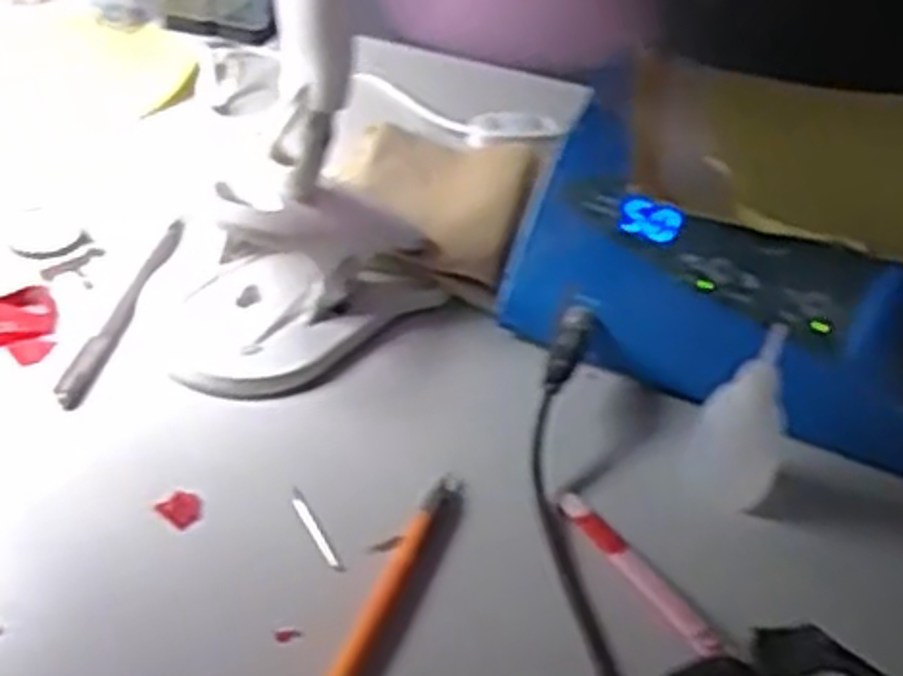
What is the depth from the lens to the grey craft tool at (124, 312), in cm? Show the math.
Opposite edges: (183, 221), (60, 406)
True size parallel to the image plane: about 10.2 cm
Apparent size = sqrt((183 - 60)^2 + (406 - 221)^2) = 222 px
Focal length: about 1180 px
Distance from the camera = focal length * true size / apparent size = 1180 * 10.2 / 222 = 54.2 cm
